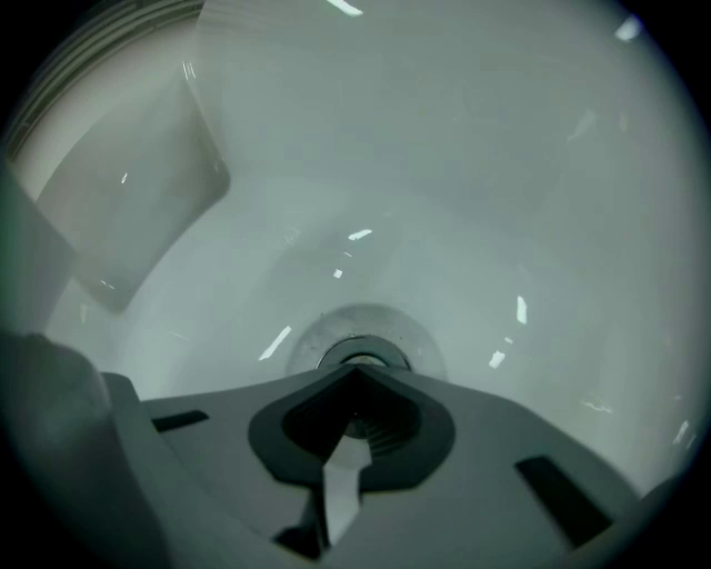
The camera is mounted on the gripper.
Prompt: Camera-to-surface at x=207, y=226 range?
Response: About 262 mm.

